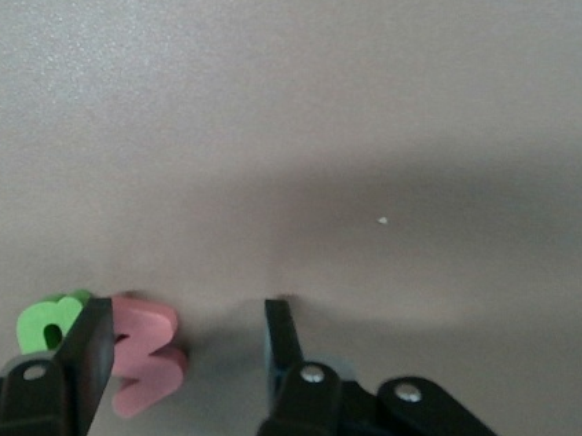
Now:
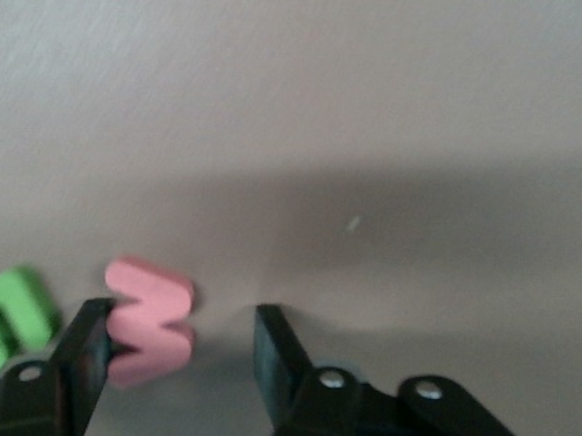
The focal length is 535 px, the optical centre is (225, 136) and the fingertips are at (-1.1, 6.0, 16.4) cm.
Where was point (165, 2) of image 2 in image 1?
[186, 15]
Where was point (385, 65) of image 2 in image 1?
[405, 63]
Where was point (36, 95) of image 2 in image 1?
[76, 116]
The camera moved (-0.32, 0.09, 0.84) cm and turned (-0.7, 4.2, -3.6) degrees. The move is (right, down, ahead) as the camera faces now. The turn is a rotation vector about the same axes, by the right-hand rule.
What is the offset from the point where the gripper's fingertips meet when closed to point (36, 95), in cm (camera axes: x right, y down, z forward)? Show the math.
Same point in image 1: (76, 116)
Lens distortion: small
With the camera's turn undone = (76, 116) rotated by (0.7, -4.2, 3.6) degrees = (35, 98)
Disparity in y = 98 - 95 = 3 px, too small to triangulate
Depth ~ 15.5 cm
Right of the camera = (x - centre x) * depth / focal length = (36 - 225) * 15.5 / 535 = -5.5 cm
Down from the camera = (y - centre y) * depth / focal length = (95 - 136) * 15.5 / 535 = -1.2 cm
Offset = (right, down, depth) - fingertips = (-5.5, -1.2, 15.5) - (-1.1, 6.0, 16.4) = (-4.4, -7.2, -0.9) cm
Between the fingers? no
